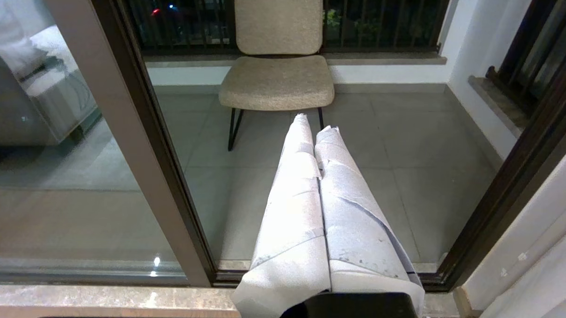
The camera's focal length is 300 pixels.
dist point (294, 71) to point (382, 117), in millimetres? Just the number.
641
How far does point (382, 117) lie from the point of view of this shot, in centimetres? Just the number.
189.3
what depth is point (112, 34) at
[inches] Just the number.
20.2
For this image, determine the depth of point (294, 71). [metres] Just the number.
1.688
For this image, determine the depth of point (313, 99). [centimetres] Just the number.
151.2
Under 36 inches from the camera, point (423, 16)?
No
